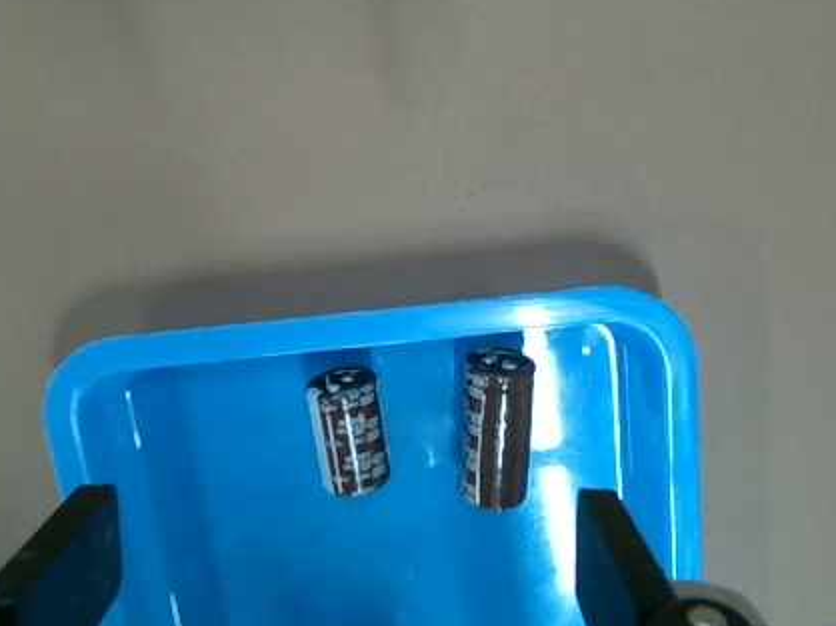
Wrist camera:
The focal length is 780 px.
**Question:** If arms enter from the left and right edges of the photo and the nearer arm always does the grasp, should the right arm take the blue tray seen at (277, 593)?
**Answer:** no

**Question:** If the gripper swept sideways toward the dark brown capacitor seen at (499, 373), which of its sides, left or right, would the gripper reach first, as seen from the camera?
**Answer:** left

